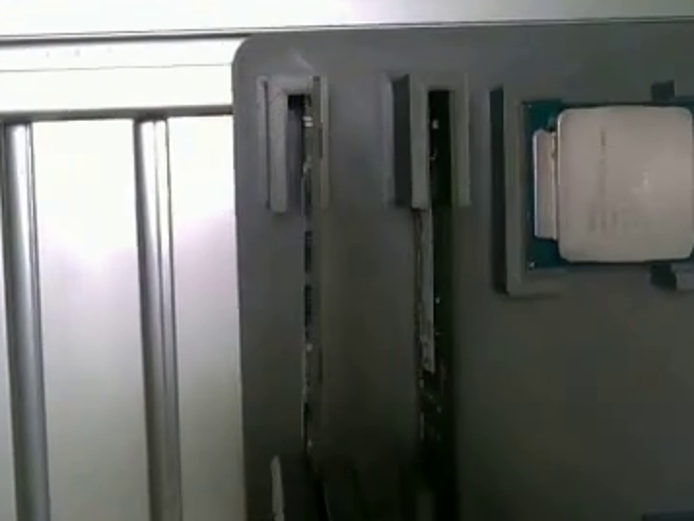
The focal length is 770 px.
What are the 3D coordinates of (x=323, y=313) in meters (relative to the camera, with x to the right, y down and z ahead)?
(-0.007, 0.015, 0.218)

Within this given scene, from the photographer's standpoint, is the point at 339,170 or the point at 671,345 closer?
the point at 339,170

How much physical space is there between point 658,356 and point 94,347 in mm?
164

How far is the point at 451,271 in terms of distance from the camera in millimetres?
220

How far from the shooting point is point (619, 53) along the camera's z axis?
0.728ft

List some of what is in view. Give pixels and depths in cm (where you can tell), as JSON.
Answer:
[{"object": "ram", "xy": [308, 271]}, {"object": "grey tray", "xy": [605, 420], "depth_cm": 23.4}, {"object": "processor", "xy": [624, 187], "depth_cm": 21.2}]

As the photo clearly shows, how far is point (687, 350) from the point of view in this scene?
235 mm

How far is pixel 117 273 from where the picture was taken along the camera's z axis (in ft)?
0.72

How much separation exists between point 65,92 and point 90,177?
1.02 inches

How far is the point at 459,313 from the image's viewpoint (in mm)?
223

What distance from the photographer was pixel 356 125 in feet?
0.70

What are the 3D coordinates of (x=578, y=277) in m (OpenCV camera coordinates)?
(0.065, 0.004, 0.228)

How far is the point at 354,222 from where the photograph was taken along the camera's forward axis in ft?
0.71

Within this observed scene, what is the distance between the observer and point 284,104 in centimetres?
18.8

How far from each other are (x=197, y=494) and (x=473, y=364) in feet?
0.29

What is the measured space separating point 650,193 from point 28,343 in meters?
0.18
